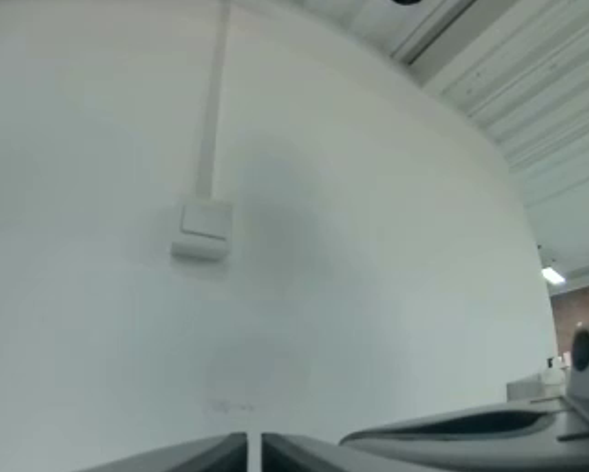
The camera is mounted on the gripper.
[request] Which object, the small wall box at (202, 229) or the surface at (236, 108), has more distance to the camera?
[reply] the surface at (236, 108)
